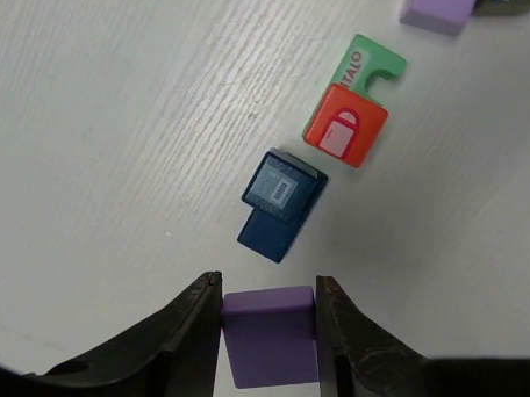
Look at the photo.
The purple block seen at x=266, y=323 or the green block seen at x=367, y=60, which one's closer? The purple block
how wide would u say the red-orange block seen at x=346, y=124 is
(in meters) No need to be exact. 0.03 meters
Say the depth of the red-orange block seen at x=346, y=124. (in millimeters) 208 millimeters
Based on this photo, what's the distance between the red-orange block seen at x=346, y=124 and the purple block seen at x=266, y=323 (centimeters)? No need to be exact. 11 centimeters
